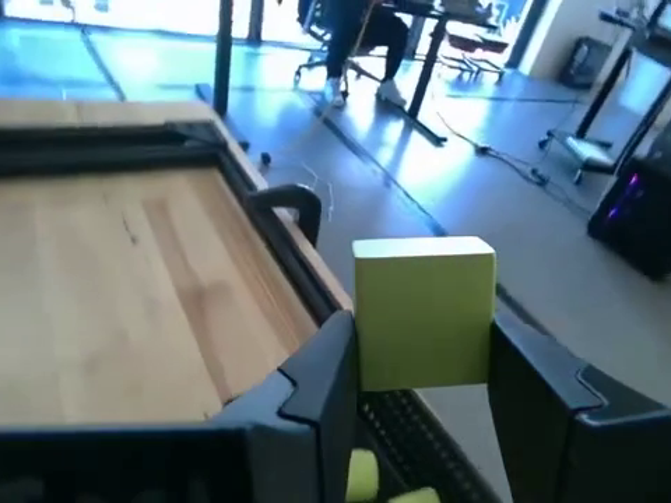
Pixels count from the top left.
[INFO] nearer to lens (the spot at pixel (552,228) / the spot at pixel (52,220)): the spot at pixel (52,220)
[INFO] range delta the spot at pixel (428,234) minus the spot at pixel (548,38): -2.4 m
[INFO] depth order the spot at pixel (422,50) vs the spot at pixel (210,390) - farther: the spot at pixel (422,50)
